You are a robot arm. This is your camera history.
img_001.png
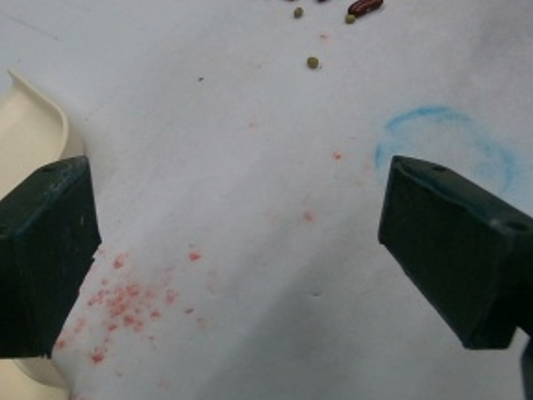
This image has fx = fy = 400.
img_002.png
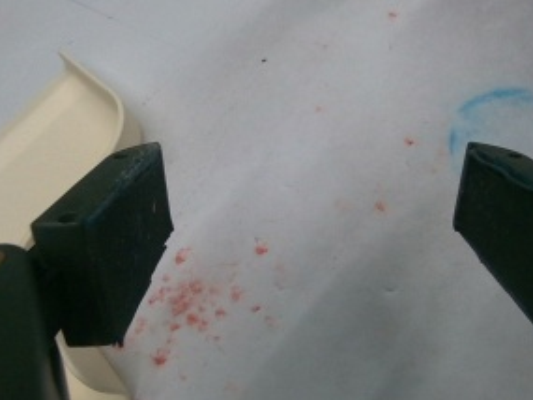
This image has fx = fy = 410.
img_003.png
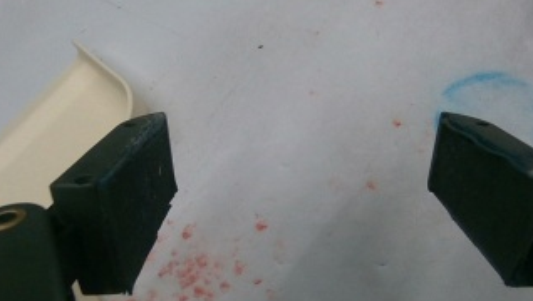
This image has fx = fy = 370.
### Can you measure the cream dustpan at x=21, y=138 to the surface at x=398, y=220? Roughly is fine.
21 centimeters.

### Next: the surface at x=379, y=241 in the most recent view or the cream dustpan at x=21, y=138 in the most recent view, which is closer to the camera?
The surface at x=379, y=241 in the most recent view.

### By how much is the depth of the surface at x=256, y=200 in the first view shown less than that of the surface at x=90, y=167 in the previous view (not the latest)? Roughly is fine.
4 centimeters.

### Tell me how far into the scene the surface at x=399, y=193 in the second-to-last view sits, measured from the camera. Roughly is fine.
14 centimeters.

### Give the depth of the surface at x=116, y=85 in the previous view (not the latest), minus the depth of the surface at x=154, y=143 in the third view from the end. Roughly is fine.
4 centimeters.

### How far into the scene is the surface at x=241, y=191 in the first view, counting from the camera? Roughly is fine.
17 centimeters.

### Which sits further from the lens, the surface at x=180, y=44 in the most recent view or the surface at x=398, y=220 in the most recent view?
The surface at x=180, y=44 in the most recent view.

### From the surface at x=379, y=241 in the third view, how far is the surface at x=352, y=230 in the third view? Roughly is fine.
1 centimeter.

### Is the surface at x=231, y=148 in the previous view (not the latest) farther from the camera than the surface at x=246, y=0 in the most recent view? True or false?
False.

